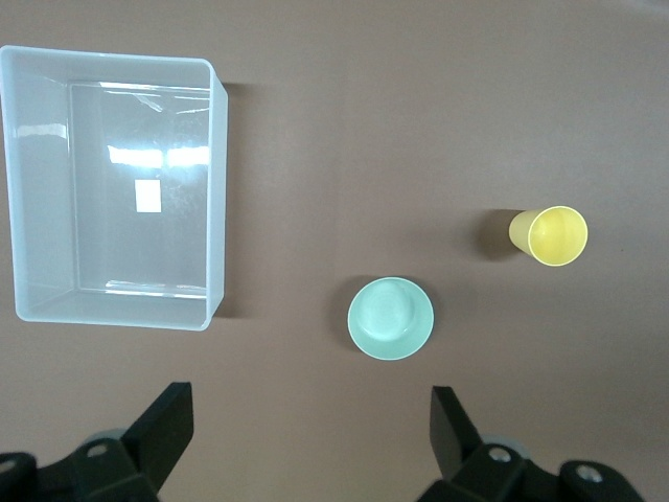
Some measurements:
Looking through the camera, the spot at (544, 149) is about 56.8 centimetres away.
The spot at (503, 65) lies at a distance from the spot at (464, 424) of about 56.2 centimetres.
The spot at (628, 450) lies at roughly 63.8 centimetres from the camera.
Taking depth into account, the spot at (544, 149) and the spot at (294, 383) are 49.8 centimetres apart.
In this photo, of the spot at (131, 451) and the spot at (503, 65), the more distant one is the spot at (503, 65).
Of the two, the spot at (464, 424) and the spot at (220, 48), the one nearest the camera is the spot at (464, 424).
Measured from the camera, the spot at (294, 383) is 61.5 centimetres away.
